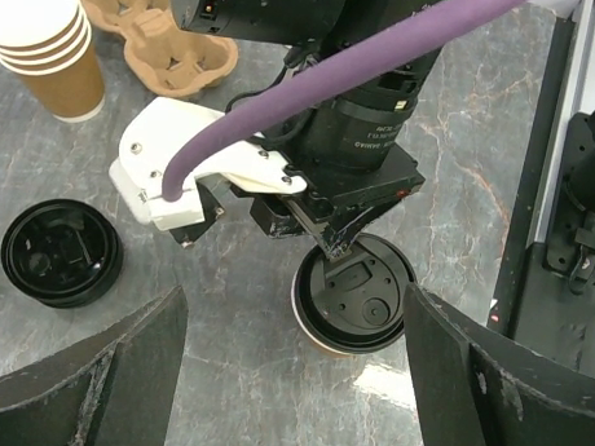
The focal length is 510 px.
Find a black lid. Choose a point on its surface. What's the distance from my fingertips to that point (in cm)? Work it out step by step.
Where the fingertips would meet: at (294, 299), depth: about 14.9 cm
Black lid: at (61, 246), depth: about 43.8 cm
Forward = object depth - fingertip depth = 43.8 - 14.9 = 28.9 cm
Right of the fingertips: about -20.5 cm
Down from the fingertips: about -0.9 cm
Total distance = sqrt(forward^2 + right^2 + down^2) = sqrt(28.9^2 + (-20.5)^2 + (-0.9)^2) = 35.4 cm
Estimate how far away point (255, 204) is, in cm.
26.0
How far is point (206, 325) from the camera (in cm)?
45.9
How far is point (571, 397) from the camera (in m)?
0.071
